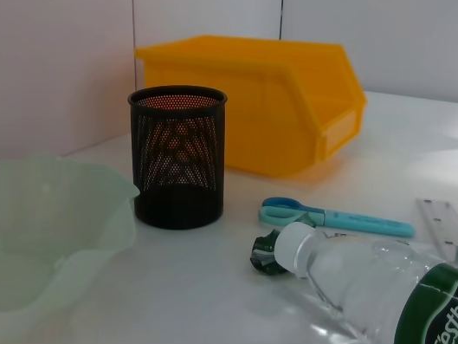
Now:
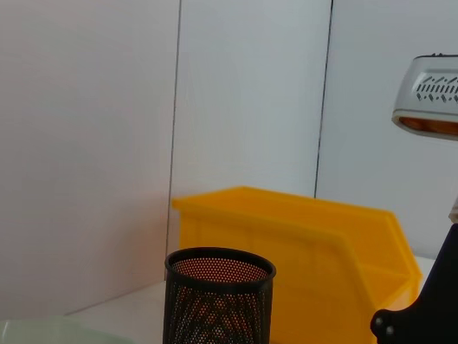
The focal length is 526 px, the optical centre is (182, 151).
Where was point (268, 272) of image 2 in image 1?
[220, 100]
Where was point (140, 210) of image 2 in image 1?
[106, 63]
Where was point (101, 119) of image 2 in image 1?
out of view
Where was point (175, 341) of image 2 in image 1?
[143, 165]
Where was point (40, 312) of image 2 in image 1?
[23, 159]
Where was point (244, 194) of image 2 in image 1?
[205, 42]
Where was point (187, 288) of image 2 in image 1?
[147, 117]
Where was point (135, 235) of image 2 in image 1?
[104, 87]
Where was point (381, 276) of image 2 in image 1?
[329, 105]
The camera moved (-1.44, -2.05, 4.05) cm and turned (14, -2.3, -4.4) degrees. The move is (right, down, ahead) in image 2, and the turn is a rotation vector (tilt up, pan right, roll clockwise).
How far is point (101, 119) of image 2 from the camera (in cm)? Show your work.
Same point in image 1: out of view, so can't triangulate
Estimated depth ≈ 51.5 cm
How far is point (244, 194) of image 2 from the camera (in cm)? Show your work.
Same point in image 1: (205, 42)
Lens distortion: small
Corrected for the turn = (205, 42) rotated by (-14, 2.3, 4.4) degrees = (229, 175)
Disparity in y = 175 − 194 = -19 px
Pixels from centre = 175 − 151 = 24 px
Depth = (focal length × move down − pixels from centre × move ahead) ÷ disparity = (526 × (-2.05) − 24 × 4.05) ÷ (-19) = (-1078.3 − 97.2) ÷ (-19) = -1175.5 ÷ (-19) = 61.9 cm
